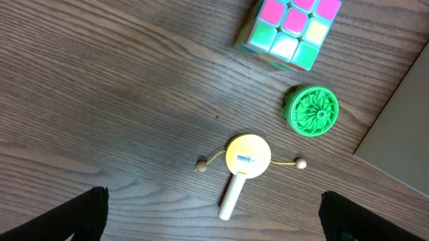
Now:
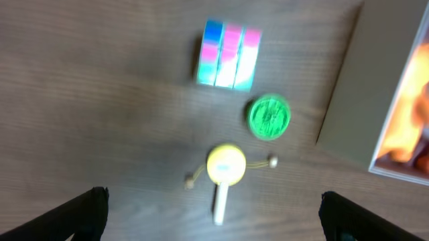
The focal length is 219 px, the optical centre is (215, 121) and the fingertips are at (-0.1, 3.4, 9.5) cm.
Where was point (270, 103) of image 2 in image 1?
[320, 93]
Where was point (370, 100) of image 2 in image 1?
out of view
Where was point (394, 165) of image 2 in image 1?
out of view
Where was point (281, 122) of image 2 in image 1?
[326, 119]
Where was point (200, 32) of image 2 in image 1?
out of view
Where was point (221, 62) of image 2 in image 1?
[285, 25]
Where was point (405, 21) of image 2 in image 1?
out of view
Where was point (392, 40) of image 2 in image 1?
out of view
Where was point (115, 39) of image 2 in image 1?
out of view
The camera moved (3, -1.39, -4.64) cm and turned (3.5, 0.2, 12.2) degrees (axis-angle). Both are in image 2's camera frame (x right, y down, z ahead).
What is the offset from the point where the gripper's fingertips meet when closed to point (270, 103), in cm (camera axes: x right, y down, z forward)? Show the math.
Same point in image 1: (320, 93)
Lens distortion: small
Without the rotation = (320, 93) rotated by (-3.5, -0.2, -12.2) degrees = (311, 85)
Disparity in x = 311 - 270 = 41 px
Pixels from centre = 311 - 215 = 96 px
Depth = (focal length * move right - pixels from centre * move ahead) / disparity = (219 * 3 - 96 * (-4.64)) / 41 = (657 - (-445.44)) / 41 = 1102.44 / 41 = 26.9 cm
Right of the camera = (x - centre x) * depth / focal length = (270 - 215) * 26.9 / 219 = 6.8 cm
Down from the camera = (y - centre y) * depth / focal length = (103 - 121) * 26.9 / 219 = -2.2 cm
Offset = (right, down, depth) - fingertips = (6.8, -2.2, 26.9) - (-0.1, 3.4, 9.5) = (6.9, -5.6, 17.4) cm
Is that point where the fingertips would close? no
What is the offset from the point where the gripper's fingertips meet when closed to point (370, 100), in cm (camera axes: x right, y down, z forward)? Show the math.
Same point in image 1: out of view, so can't triangulate
Depth by eye ~ 22.8 cm
Right of the camera ~ 16.3 cm
Down from the camera ~ -2.2 cm
Offset = (right, down, depth) - fingertips = (16.3, -2.2, 22.8) - (-0.1, 3.4, 9.5) = (16.4, -5.6, 13.3) cm
Is that point where the fingertips would close? no
